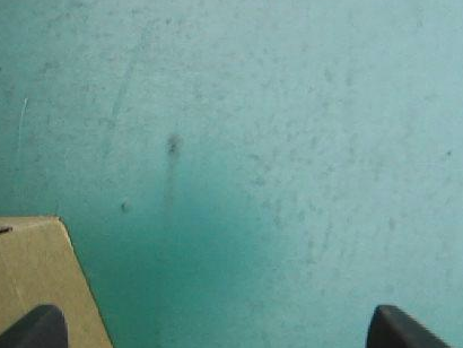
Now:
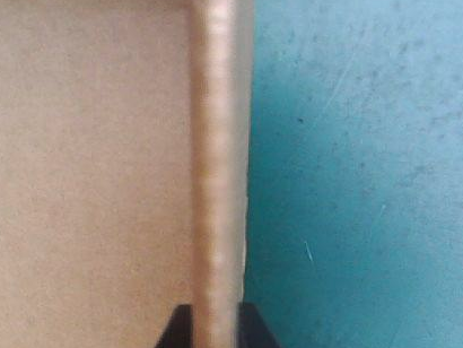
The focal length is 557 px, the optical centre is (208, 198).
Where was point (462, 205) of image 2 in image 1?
[86, 88]
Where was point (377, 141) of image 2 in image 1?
[8, 46]
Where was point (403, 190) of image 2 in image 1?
[39, 84]
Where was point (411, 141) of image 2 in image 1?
[36, 42]
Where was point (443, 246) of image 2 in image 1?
[79, 126]
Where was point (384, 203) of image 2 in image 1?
[26, 99]
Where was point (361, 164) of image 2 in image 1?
[0, 68]
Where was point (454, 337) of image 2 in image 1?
[104, 199]
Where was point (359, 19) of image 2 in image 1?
out of view
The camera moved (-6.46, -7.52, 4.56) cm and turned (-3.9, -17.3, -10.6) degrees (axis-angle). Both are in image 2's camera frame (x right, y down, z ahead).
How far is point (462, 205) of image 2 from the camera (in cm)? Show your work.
In image 1: (86, 88)
Lens distortion: small
With the camera's turn undone = (86, 88) rotated by (3.9, 17.3, 10.6) degrees = (281, 45)
Shift in x = 281 - 462 = -181 px
Pixels from centre = 281 - 208 = 73 px
Depth = (focal length × move right - pixels from centre × move ahead) / shift = (557 × (-6.46) - 73 × 4.56) / (-181) = (-3598.22 - 332.88) / (-181) = -3931.1 / (-181) = 21.7 cm
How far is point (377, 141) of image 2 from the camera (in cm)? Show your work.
In image 1: (8, 46)
Lens distortion: small
With the camera's turn undone = (8, 46) rotated by (3.9, 17.3, 10.6) degrees = (214, -5)
Shift in x = 214 - 377 = -163 px
Pixels from centre = 214 - 208 = 6 px
Depth = (focal length × move right - pixels from centre × move ahead) / shift = (557 × (-6.46) - 6 × 4.56) / (-163) = (-3598.22 - 27.36) / (-163) = -3625.58 / (-163) = 22.2 cm
